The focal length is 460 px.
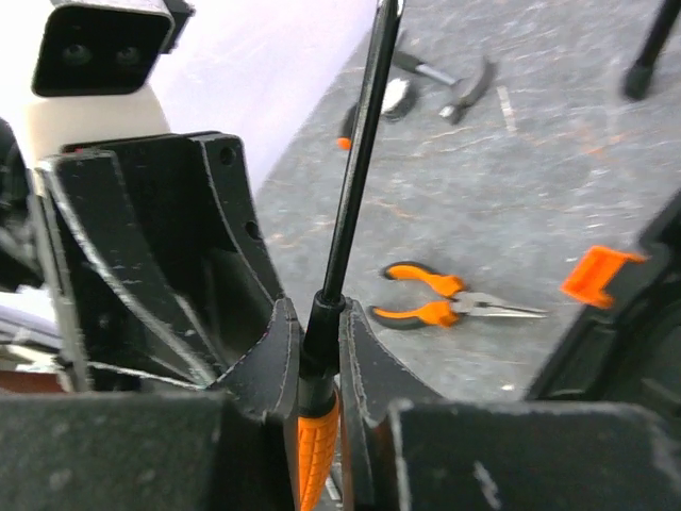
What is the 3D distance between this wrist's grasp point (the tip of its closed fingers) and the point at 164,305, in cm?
5.3

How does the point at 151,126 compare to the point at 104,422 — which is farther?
the point at 151,126

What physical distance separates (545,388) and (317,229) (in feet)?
1.166

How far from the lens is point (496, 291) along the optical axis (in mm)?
347

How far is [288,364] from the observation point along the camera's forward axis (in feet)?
0.301

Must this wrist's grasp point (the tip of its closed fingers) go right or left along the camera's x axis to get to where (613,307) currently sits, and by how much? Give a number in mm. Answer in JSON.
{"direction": "right", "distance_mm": 153}

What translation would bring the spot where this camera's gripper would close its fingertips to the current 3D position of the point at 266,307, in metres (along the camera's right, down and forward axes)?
(-0.023, 0.002, 0.028)

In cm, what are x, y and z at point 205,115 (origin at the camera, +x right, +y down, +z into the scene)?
(-21.6, -22.4, 72.8)

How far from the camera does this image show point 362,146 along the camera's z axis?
0.116 m

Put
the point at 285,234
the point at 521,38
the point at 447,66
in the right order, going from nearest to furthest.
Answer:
the point at 521,38 → the point at 447,66 → the point at 285,234

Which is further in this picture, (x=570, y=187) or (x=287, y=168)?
(x=287, y=168)

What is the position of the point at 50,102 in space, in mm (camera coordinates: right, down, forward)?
(-104, -55, 160)

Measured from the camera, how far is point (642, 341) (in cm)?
24.8

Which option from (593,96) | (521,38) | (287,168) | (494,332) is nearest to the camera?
(494,332)

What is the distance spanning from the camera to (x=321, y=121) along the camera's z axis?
68.8cm

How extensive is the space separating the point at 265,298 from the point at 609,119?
303mm

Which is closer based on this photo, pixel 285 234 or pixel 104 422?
pixel 104 422

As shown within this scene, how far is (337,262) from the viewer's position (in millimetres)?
123

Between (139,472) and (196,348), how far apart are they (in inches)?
4.91

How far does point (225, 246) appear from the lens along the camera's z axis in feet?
0.603

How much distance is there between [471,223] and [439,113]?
0.135 metres

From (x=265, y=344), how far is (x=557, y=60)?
0.413 metres

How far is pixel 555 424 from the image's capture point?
3.3cm

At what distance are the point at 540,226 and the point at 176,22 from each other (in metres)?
0.282

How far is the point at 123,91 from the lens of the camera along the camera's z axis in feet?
0.578

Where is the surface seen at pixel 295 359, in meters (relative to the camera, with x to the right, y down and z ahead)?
(-0.010, 0.022, 0.096)

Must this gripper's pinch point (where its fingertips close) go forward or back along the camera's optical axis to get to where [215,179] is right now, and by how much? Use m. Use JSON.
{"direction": "forward", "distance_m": 0.032}
